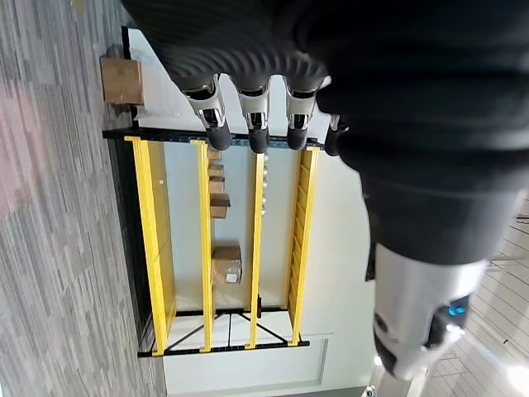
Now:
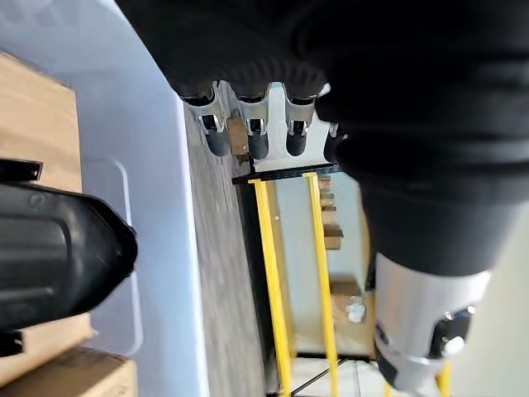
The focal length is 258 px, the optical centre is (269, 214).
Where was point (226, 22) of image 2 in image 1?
on the gripper
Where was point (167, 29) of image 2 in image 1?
on the gripper
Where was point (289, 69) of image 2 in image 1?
on the gripper
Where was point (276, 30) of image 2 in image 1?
on the gripper
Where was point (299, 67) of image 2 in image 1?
on the gripper
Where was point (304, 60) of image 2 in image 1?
on the gripper
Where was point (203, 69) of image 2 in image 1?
on the gripper
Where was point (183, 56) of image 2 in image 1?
on the gripper
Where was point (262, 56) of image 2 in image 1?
on the gripper
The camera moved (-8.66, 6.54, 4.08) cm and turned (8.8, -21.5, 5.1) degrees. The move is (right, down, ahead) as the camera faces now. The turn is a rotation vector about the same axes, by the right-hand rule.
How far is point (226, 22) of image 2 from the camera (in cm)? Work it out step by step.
Match in image 1: it moves with the camera, so can't triangulate
Depth ≈ 7.5 cm
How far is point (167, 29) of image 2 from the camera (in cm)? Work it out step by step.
Match in image 1: it moves with the camera, so can't triangulate
Depth ≈ 8.0 cm
